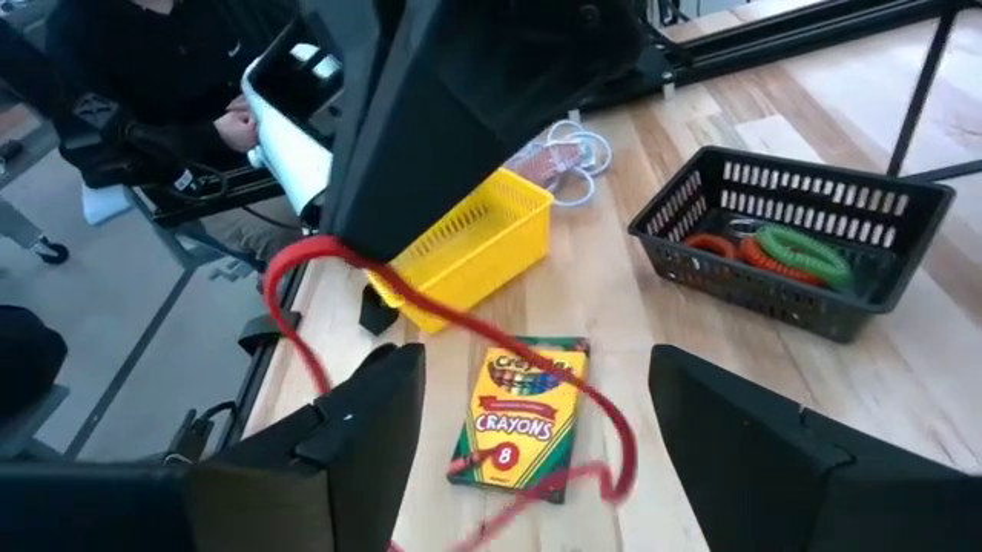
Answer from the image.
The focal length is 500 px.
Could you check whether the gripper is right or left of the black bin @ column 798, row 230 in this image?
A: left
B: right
A: left
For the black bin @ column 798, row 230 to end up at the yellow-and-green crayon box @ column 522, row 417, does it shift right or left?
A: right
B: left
B: left
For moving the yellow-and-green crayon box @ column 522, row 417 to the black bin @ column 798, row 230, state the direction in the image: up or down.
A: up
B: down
A: up
